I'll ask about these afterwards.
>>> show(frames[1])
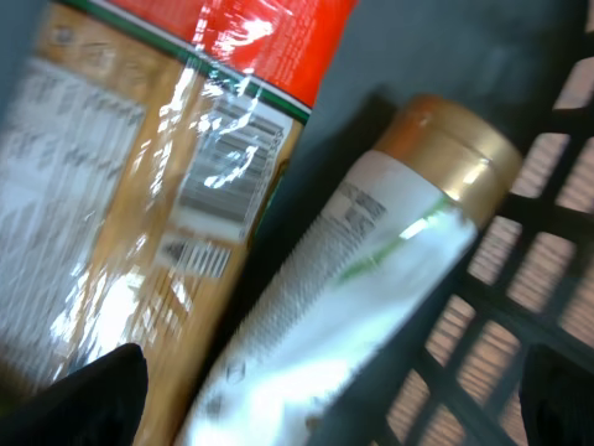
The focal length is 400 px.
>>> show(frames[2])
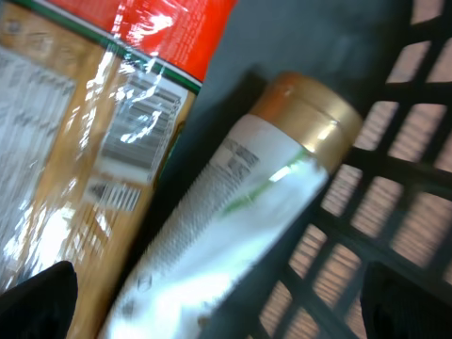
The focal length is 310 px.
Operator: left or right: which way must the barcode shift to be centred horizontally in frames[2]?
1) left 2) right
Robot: 2)
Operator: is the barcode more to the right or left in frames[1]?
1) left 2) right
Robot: 1)
